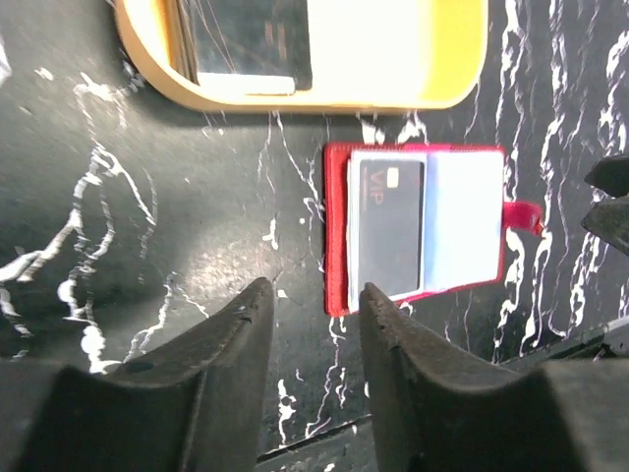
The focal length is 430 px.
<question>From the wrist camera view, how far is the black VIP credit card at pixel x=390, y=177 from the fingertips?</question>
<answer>13.1 cm.</answer>
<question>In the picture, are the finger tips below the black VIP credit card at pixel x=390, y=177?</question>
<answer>Yes.</answer>
